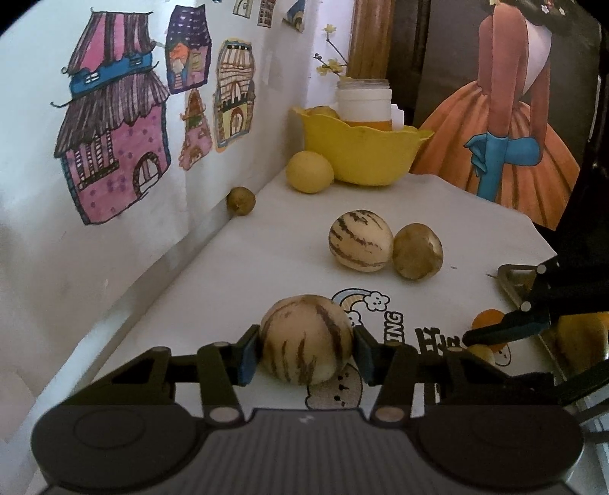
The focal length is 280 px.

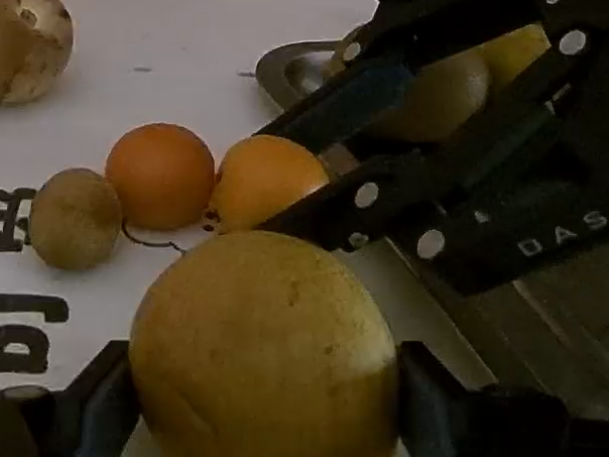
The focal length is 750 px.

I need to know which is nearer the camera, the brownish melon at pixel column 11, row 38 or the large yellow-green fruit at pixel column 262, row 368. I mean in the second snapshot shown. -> Should be the large yellow-green fruit.
